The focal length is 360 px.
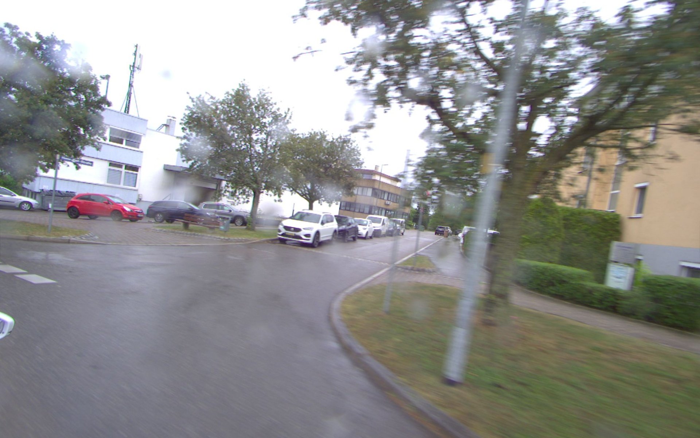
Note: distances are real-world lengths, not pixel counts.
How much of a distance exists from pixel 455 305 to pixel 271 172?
662 inches

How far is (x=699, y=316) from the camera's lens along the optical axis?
7338 mm

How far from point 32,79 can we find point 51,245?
224 inches

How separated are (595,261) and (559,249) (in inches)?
98.6

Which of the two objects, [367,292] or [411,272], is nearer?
[367,292]

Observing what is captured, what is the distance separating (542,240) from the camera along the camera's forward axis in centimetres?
1327

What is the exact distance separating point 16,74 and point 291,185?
1321 cm

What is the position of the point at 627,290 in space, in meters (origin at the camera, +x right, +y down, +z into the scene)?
(6.72, 1.44, 8.75)

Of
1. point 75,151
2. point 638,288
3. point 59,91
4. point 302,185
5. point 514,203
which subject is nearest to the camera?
point 514,203

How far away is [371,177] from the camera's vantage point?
74.8 meters

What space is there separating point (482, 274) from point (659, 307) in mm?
7180

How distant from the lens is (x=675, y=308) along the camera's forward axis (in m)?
7.68

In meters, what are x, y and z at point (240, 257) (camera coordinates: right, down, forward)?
(-3.49, 0.88, 11.34)

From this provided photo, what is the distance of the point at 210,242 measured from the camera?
14083mm

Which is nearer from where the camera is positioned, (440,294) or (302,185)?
(440,294)

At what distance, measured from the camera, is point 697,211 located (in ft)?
36.5

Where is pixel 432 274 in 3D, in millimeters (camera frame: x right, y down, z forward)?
(2820, 1523, 12489)

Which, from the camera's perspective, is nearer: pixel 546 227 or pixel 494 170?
pixel 494 170

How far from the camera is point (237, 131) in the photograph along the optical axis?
20342 mm

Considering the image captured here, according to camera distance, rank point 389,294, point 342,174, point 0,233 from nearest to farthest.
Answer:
1. point 389,294
2. point 0,233
3. point 342,174

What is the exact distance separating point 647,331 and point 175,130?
39924mm

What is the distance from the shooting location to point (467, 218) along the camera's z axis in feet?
13.7

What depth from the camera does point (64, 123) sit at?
39.0 feet
